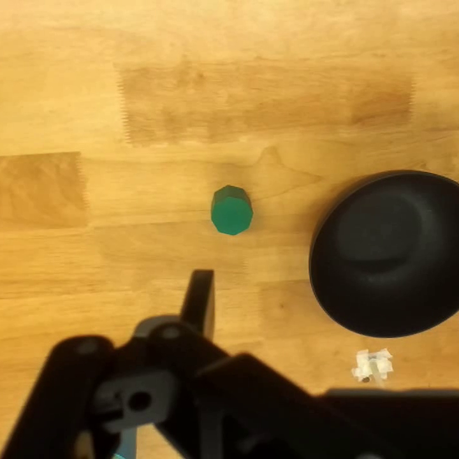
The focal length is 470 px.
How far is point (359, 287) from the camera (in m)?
0.502
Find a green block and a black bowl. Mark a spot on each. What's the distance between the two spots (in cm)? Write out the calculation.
Green block: pixel (232, 212), depth ≈ 43.2 cm
Black bowl: pixel (402, 238), depth ≈ 49.2 cm
Offset across the image ≈ 17.9 cm
Depth offset = 49.2 - 43.2 = 6.0 cm
Distance = √(offset across the image² + depth offset²) = √(17.9² + 6.0²) = 18.9 cm
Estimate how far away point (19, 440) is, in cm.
8.1
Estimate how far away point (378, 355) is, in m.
0.557
